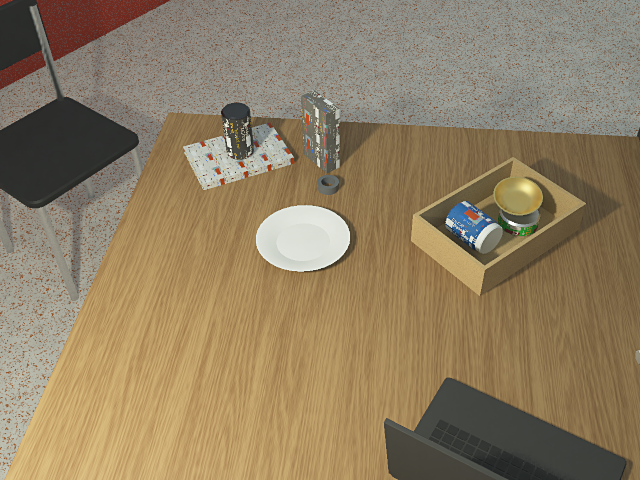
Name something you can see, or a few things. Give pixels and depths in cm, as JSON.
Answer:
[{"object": "can", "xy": [519, 223], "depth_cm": 158.4}]

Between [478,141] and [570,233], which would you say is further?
[478,141]

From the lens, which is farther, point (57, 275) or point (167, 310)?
point (57, 275)

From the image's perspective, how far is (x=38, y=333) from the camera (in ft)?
8.284

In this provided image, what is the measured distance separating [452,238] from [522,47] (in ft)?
8.005

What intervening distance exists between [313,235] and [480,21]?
270.2 cm

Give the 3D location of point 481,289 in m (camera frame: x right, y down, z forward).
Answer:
(0.315, 0.097, 1.481)

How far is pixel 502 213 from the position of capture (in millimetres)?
1607

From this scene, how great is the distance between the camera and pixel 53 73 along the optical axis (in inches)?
102.56

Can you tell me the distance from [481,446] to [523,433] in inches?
3.04

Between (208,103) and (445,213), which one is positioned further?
(208,103)

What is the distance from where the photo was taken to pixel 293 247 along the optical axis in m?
1.597

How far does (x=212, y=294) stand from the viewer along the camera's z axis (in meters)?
1.514

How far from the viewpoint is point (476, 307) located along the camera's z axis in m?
1.474

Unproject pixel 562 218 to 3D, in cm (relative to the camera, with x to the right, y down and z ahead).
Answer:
(49.2, -4.4, 153.8)

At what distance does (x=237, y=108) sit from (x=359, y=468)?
869 mm

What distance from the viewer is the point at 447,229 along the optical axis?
159.7 centimetres

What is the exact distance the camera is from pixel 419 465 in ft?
3.665
